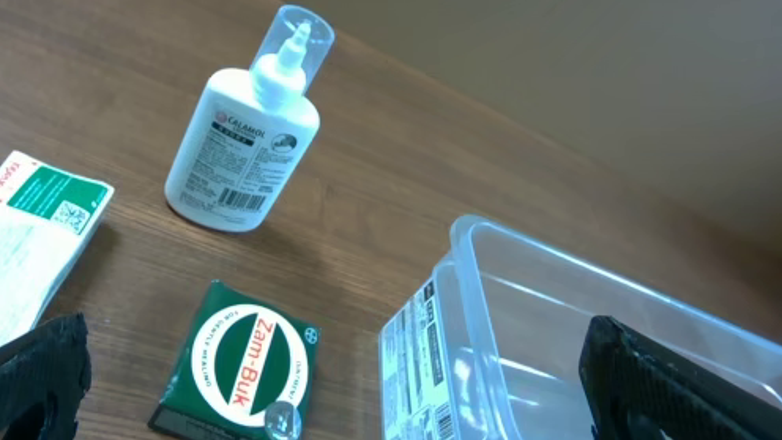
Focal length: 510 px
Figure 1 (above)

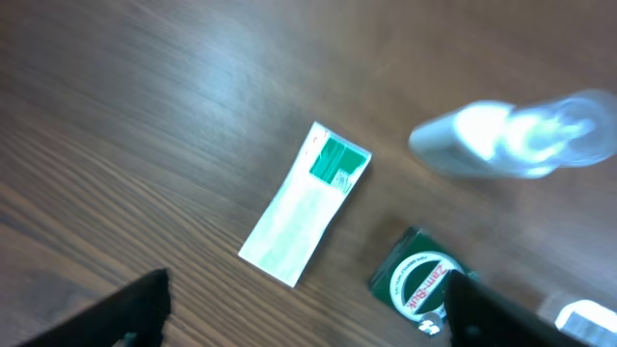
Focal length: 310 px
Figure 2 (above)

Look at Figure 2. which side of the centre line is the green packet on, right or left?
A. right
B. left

A

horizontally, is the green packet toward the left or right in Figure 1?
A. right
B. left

B

